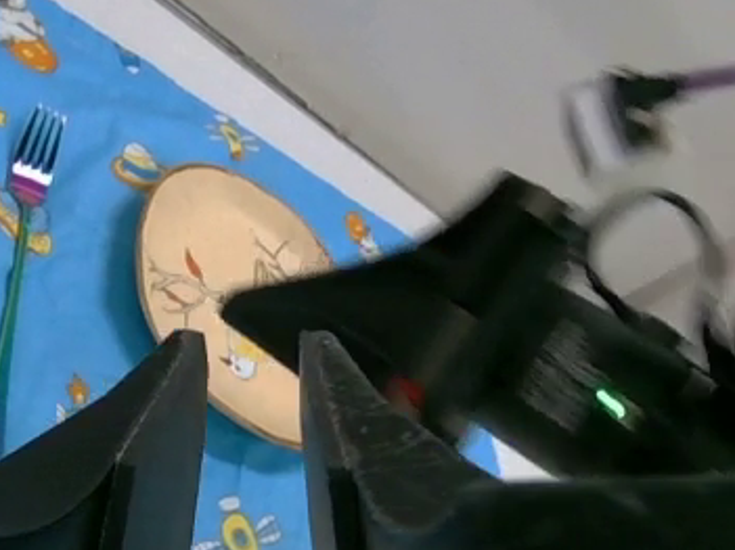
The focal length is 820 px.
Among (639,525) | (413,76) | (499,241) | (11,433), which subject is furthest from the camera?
(413,76)

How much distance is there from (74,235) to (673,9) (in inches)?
23.03

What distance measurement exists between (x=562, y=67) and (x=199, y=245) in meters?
0.441

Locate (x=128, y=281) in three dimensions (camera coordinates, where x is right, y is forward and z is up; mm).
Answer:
(-136, 456, -4)

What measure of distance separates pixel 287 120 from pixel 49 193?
0.312 metres

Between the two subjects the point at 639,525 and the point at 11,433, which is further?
the point at 11,433

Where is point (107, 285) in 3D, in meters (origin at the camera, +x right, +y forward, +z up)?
(-0.145, 0.443, -0.006)

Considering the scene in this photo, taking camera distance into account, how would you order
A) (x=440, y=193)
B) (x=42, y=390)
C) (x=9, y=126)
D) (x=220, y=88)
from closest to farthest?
(x=42, y=390) < (x=9, y=126) < (x=220, y=88) < (x=440, y=193)

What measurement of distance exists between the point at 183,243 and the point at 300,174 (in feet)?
0.646

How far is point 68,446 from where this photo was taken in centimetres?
8.8

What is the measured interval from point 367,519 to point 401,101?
0.759 m

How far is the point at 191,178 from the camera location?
1.722ft

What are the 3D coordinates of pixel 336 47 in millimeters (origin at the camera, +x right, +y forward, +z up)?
(-30, 747, 209)

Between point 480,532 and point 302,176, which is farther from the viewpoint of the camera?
point 302,176

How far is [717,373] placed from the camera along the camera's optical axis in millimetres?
257

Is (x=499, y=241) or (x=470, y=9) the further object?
(x=470, y=9)

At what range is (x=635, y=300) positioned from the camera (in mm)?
1087

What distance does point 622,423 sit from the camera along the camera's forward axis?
26.1 cm

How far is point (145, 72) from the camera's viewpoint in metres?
0.575

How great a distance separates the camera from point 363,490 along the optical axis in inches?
3.00

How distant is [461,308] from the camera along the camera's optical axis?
0.279 meters

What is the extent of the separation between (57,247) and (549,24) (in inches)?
20.26

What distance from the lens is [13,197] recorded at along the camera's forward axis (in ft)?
1.375
